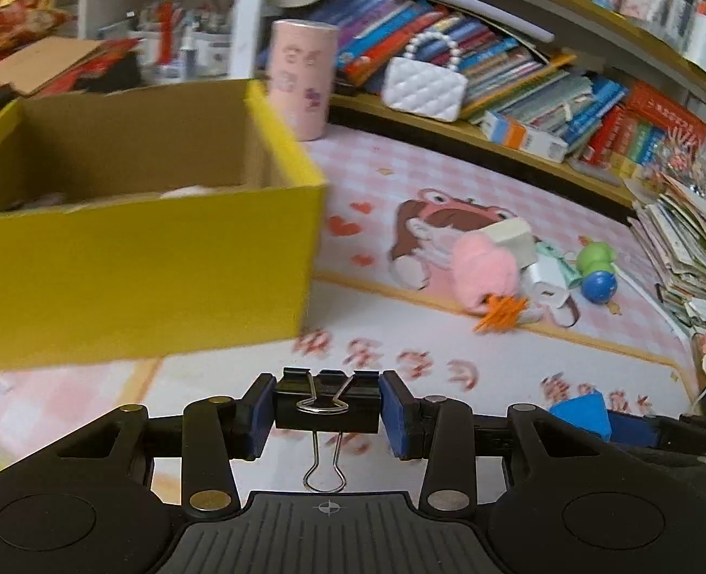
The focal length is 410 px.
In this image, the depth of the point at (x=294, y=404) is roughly 0.13m.
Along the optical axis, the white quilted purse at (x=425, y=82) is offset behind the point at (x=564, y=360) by 0.25m.
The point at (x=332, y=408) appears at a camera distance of 0.13m.
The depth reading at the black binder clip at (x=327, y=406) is 0.13m.
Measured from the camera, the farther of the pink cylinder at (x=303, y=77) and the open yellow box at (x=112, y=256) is the pink cylinder.
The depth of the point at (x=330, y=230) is 0.39m.
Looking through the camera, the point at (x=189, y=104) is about 0.33m away.
